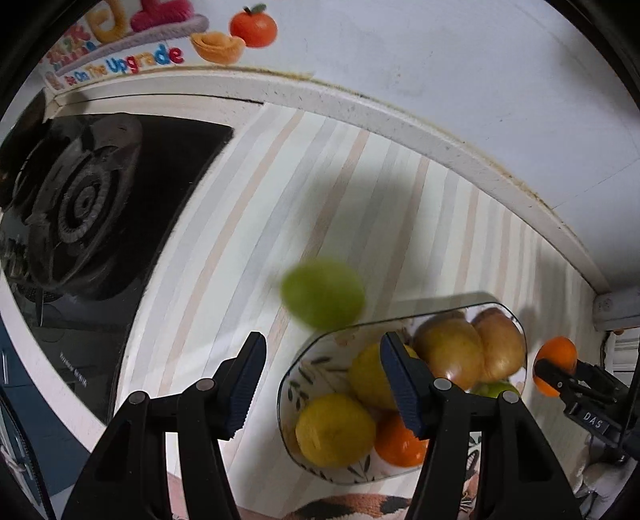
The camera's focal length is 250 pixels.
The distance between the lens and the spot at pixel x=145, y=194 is two hundred twenty-six millimetres.
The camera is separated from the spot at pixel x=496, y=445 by forty-six millimetres.
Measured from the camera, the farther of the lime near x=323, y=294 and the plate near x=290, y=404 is the lime.
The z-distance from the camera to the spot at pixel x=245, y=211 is two hundred thirty-six millimetres.
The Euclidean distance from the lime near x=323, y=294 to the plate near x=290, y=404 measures one hundred three millimetres.
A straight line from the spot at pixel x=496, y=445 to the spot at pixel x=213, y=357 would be two hundred twenty-five millimetres long.
